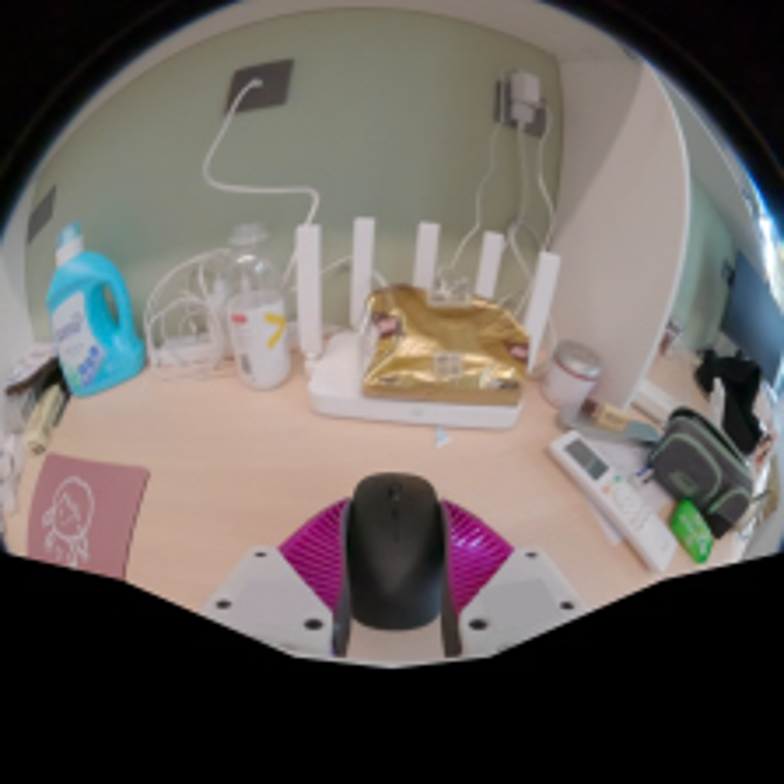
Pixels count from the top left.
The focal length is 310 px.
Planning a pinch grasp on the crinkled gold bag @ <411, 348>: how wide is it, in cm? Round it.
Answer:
8 centimetres wide.
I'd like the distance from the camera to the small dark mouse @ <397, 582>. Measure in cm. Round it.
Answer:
Around 10 centimetres.
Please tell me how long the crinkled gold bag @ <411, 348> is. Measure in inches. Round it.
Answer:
6 inches.
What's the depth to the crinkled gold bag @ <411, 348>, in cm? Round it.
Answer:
Its depth is about 28 centimetres.
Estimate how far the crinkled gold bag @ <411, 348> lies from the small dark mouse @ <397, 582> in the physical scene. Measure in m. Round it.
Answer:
Around 0.21 metres, point to point.
